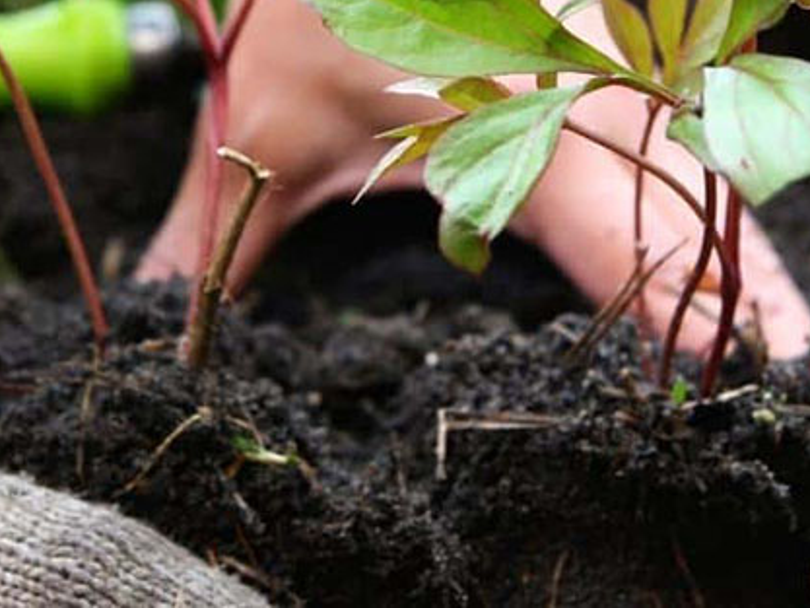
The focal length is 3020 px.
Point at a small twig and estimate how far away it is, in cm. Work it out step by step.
Location: (222, 261)
Edges: (191, 368), (251, 160)
Size in the image = sqrt((251 - 191)^2 + (368 - 160)^2) = 216 px
True size: about 3.9 cm
Distance from the camera = focal length * true size / size in the image = 3020 * 3.9 / 216 = 54.5 cm
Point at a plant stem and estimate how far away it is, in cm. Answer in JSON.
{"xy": [16, 103], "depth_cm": 57.4}
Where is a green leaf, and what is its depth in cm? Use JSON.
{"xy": [428, 6], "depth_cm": 49.4}
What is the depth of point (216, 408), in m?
0.556
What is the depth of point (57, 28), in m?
0.830
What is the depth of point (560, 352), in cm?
58.3
